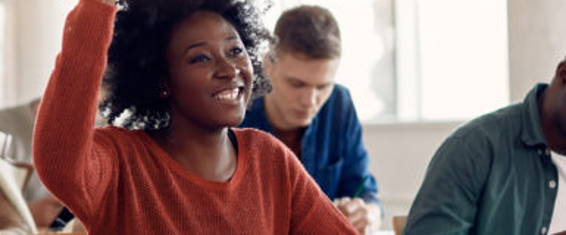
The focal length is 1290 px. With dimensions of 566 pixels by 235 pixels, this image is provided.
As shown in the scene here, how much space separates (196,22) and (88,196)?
0.44 metres

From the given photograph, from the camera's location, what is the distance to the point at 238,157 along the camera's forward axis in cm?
254

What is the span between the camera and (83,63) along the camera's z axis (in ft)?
7.21

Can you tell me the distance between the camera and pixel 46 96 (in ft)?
7.25

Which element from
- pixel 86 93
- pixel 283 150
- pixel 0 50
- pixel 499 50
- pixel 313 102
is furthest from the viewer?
pixel 0 50

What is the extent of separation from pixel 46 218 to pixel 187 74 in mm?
1840

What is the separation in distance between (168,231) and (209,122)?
0.22m

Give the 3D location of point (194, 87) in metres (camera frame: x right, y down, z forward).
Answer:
(-0.17, -0.06, 2.45)

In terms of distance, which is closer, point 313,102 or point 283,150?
point 283,150

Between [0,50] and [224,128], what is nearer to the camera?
[224,128]

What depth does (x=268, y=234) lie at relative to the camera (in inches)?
98.1

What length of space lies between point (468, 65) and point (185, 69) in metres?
4.83

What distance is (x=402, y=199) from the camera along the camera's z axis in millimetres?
6963

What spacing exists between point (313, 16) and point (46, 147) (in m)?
1.87

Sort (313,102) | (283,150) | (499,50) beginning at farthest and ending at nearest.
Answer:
(499,50), (313,102), (283,150)

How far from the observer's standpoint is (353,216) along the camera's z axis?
3.79 m

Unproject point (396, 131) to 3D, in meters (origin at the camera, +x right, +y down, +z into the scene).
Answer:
(0.61, 0.08, 7.13)

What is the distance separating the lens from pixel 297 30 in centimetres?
392

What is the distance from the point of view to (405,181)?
703cm

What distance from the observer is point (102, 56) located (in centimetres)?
222

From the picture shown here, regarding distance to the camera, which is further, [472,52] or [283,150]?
[472,52]

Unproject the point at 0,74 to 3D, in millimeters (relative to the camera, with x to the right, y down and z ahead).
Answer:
(-2329, -358, 10520)

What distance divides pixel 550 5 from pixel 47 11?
3.75m
